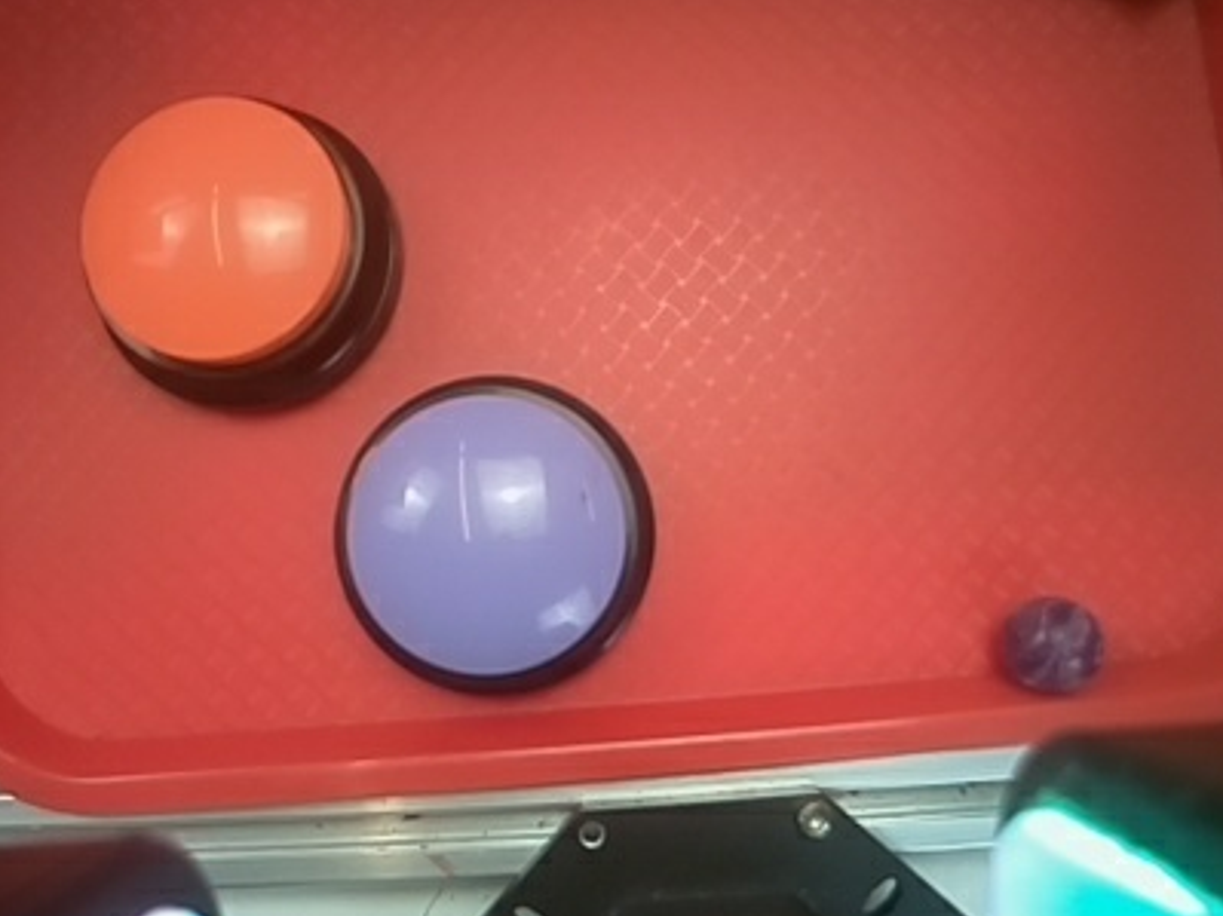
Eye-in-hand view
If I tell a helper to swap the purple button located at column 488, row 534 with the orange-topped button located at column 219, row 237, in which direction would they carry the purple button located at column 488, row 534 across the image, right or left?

left

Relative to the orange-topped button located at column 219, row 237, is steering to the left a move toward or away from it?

toward

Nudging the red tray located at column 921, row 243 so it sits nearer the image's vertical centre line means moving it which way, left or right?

left

